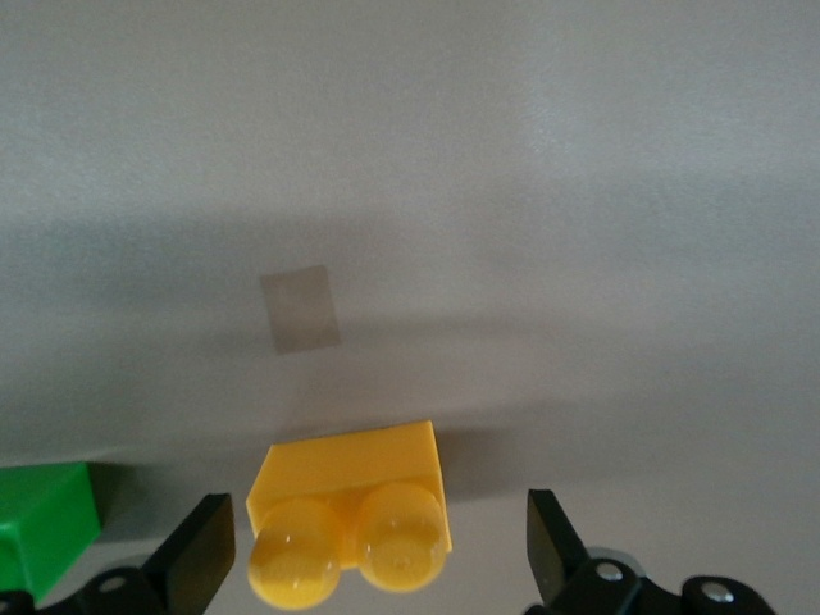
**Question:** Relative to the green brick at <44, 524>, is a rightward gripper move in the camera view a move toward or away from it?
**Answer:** away from

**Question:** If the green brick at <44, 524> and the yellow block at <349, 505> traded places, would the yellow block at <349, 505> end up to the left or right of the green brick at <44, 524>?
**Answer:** left

